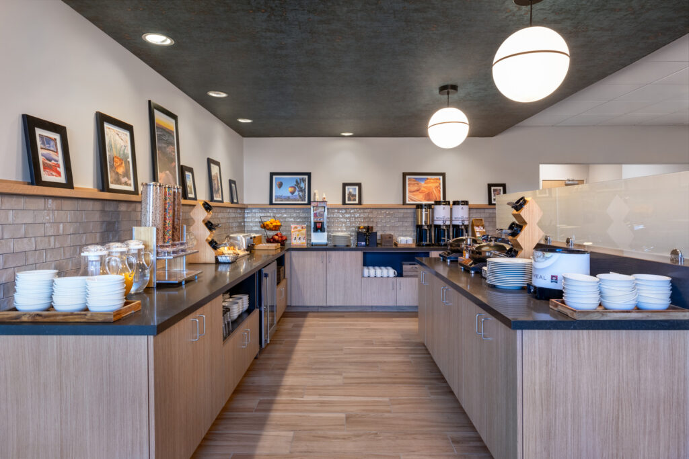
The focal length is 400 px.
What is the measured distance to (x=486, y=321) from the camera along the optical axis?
206cm

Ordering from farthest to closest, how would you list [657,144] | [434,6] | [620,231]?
[657,144] > [620,231] > [434,6]

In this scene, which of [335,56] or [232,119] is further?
[232,119]

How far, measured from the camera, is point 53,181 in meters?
2.14

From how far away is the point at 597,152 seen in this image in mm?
6145

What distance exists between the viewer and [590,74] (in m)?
3.52

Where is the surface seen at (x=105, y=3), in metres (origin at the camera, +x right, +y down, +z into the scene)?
(-1.38, -1.31, 2.30)

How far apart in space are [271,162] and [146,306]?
461 cm

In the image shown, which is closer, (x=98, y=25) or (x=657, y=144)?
(x=98, y=25)

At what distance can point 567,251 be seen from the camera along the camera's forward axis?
2.11 meters

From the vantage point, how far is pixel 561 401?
1671mm

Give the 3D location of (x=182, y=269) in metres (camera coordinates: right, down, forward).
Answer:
(-1.18, 0.29, 2.89)

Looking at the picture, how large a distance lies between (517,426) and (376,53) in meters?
2.63

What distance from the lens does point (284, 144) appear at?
632 cm

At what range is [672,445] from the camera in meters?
1.66

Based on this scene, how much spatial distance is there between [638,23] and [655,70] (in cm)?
153

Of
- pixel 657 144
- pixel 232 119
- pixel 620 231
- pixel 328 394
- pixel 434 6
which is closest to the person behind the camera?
pixel 434 6

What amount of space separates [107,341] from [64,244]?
985mm

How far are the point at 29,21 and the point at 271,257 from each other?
9.08 feet

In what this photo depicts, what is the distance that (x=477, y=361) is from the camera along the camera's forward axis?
2.23m

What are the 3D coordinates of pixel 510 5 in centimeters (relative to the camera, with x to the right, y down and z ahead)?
(99, -135, 238)

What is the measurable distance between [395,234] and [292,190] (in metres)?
1.78
